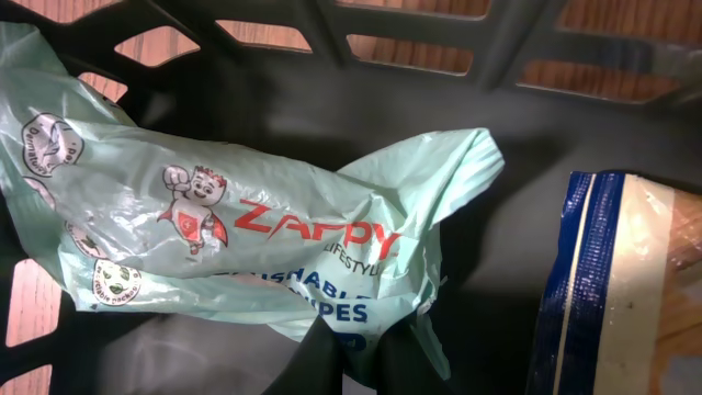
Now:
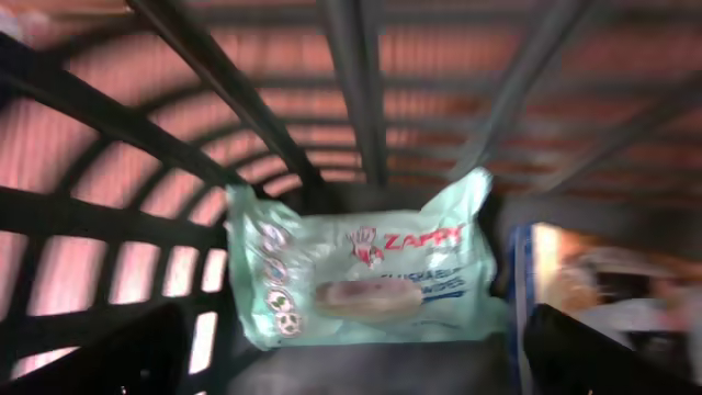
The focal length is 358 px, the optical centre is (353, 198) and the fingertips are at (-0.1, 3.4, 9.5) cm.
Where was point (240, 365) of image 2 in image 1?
[122, 326]
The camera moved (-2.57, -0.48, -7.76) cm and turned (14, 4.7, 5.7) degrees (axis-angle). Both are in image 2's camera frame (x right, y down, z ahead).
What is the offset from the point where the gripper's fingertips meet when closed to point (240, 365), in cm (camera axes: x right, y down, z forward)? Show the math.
Match in image 1: (122, 326)
Lens distortion: small
Corrected for the turn = (122, 326) rotated by (-14, -4.7, -5.7) degrees = (61, 480)
Parallax in x = 61 − 240 = -179 px
Pixels from centre = 61 − 353 = -292 px
Depth = (focal length × move right − pixels from centre × move ahead) ÷ parallax = (358 × (-2.57) − (-292) × (-7.76)) ÷ (-179) = (-920.06 − 2265.92) ÷ (-179) = -3185.98 ÷ (-179) = 17.8 cm
Right of the camera = (x − centre x) × depth ÷ focal length = (240 − 353) × 17.8 ÷ 358 = -5.6 cm
Down from the camera = (y − centre y) × depth ÷ focal length = (365 − 198) × 17.8 ÷ 358 = 8.3 cm
Offset = (right, down, depth) − fingertips = (-5.6, 8.3, 17.8) − (-0.1, 3.4, 9.5) = (-5.5, 4.9, 8.3) cm
Would the fingertips close on that exact spot? no
